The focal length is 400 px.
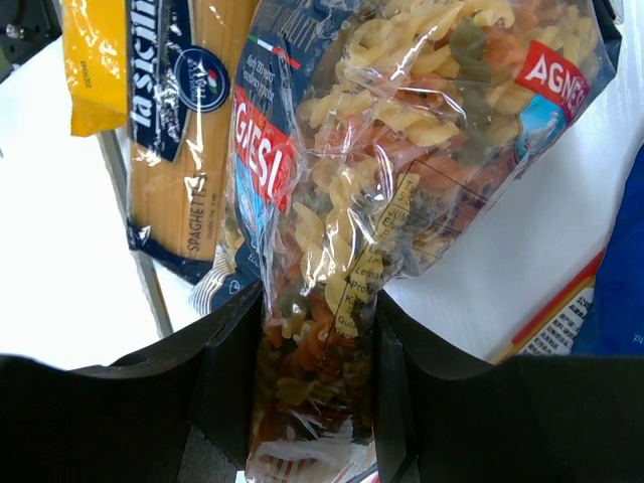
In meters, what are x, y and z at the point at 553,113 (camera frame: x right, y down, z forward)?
(0.052, -0.029, 0.090)

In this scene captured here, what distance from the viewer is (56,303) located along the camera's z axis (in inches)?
15.44

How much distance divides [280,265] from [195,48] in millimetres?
146

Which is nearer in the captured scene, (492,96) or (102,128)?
(492,96)

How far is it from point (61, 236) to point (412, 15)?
0.391 m

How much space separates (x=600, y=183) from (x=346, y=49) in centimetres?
15.5

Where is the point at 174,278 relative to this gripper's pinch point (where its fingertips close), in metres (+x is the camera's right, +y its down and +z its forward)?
(-0.121, 0.013, 0.171)

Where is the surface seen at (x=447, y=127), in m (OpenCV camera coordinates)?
(0.026, -0.025, 0.088)

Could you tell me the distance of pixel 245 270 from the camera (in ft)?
0.536

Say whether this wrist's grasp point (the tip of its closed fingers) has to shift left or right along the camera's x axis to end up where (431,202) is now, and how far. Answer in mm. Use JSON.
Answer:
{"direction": "right", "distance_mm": 28}

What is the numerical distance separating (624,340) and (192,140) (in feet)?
0.742

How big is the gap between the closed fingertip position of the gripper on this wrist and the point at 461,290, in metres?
0.110

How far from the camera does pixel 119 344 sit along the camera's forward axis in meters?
0.360

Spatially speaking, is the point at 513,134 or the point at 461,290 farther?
the point at 461,290

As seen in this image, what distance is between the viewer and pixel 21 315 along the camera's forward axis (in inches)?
16.82

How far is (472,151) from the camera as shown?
0.089m

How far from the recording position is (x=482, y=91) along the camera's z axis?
0.089 m

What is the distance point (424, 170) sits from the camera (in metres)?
0.087

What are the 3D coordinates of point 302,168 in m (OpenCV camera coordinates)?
(-0.007, -0.018, 0.099)

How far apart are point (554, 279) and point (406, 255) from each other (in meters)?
0.146

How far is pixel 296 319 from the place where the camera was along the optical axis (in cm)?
10.0

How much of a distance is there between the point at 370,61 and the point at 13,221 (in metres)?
0.453

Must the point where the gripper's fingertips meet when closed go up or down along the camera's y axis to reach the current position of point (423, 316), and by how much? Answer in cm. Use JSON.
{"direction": "down", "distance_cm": 2.7}

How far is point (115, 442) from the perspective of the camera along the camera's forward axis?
3.0 centimetres

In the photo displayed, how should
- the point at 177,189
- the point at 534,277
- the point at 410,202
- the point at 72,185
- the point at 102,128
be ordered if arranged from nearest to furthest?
the point at 410,202, the point at 534,277, the point at 177,189, the point at 102,128, the point at 72,185

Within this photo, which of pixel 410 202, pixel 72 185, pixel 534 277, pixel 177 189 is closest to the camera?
pixel 410 202

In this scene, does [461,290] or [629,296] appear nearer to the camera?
[629,296]
